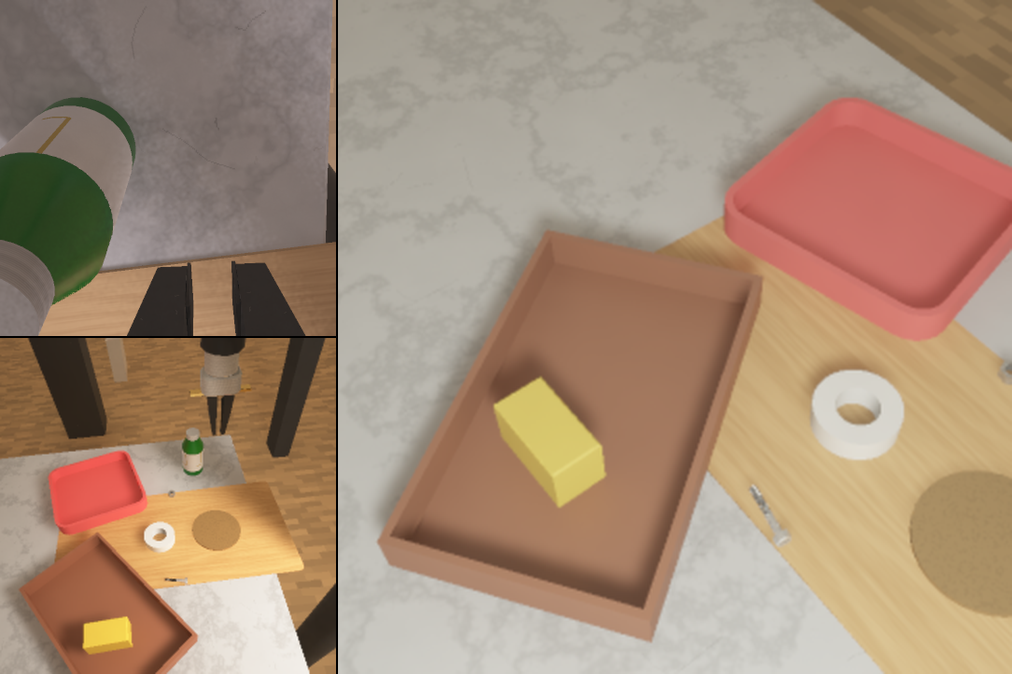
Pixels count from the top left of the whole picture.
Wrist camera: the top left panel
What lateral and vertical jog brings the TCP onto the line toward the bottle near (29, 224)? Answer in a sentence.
Shift 0.05 m left and 0.01 m up.
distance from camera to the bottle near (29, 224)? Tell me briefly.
0.12 m, roughly.
